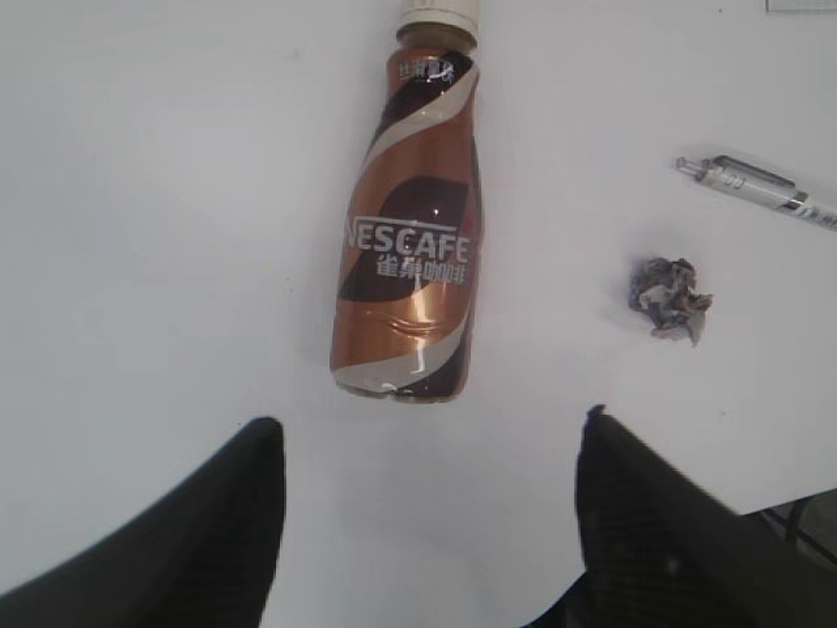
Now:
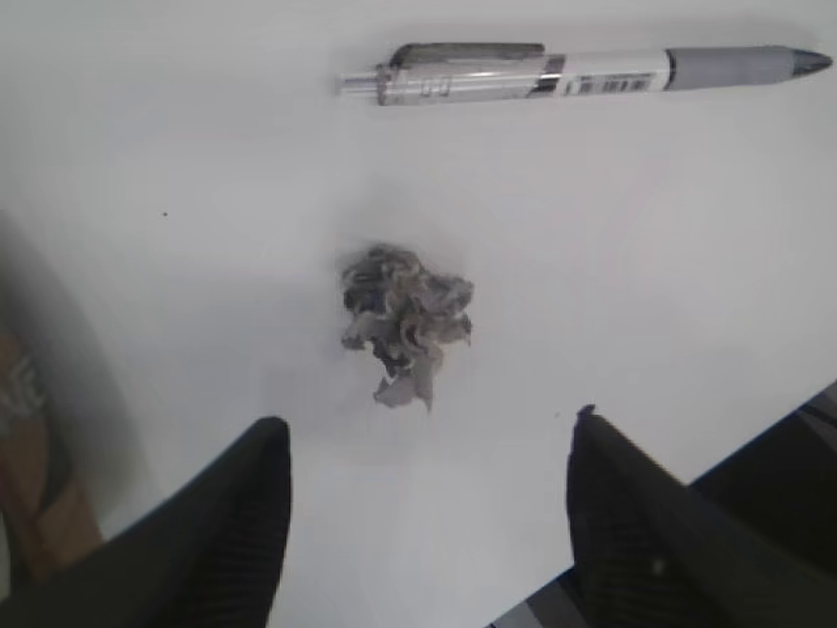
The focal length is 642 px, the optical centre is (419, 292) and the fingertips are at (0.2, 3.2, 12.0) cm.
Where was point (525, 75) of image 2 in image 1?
[782, 195]
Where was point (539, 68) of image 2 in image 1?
[791, 195]
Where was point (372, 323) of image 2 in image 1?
[660, 294]
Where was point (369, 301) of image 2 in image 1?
[663, 281]
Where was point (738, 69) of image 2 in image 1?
out of view
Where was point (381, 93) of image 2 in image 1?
[702, 175]
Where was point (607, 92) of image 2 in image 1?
[824, 222]
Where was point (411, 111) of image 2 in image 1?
[710, 192]
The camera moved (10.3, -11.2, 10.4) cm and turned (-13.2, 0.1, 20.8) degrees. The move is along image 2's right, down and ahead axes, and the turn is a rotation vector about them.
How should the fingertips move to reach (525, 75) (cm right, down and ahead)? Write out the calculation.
Same point in image 1: (782, 195)
Lens distortion: small
With the camera's turn undone = (782, 195) rotated by (13.2, -0.1, -20.8) degrees = (722, -99)
Parallax in x = 722 − 525 = 197 px
Pixels from centre = 722 − 419 = 303 px
Depth = (focal length × move right − pixels from centre × move ahead) ÷ parallax = (642 × 10.3 − 303 × 10.4) ÷ 197 = (6612.6 − 3151.2) ÷ 197 = 3461.4 ÷ 197 = 17.6 cm
Right of the camera = (x − centre x) × depth ÷ focal length = (525 − 419) × 17.6 ÷ 642 = 2.9 cm
Down from the camera = (y − centre y) × depth ÷ focal length = (75 − 292) × 17.6 ÷ 642 = -5.9 cm
Offset = (right, down, depth) − fingertips = (2.9, -5.9, 17.6) − (0.2, 3.2, 12.0) = (2.7, -9.1, 5.6) cm
Would closing now pinch that exact spot? no
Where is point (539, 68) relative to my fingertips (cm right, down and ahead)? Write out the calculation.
Same point in image 1: (791, 195)
Lens distortion: small
With the camera's turn undone = (791, 195) rotated by (13.2, -0.1, -20.8) degrees = (731, -103)
Parallax in x = 731 − 539 = 192 px
Pixels from centre = 731 − 419 = 312 px
Depth = (focal length × move right − pixels from centre × move ahead) ÷ parallax = (642 × 10.3 − 312 × 10.4) ÷ 192 = (6612.6 − 3244.8) ÷ 192 = 3367.8 ÷ 192 = 17.5 cm
Right of the camera = (x − centre x) × depth ÷ focal length = (539 − 419) × 17.5 ÷ 642 = 3.3 cm
Down from the camera = (y − centre y) × depth ÷ focal length = (68 − 292) × 17.5 ÷ 642 = -6.1 cm
Offset = (right, down, depth) − fingertips = (3.3, -6.1, 17.5) − (0.2, 3.2, 12.0) = (3.1, -9.3, 5.5) cm
Would closing now pinch that exact spot? no
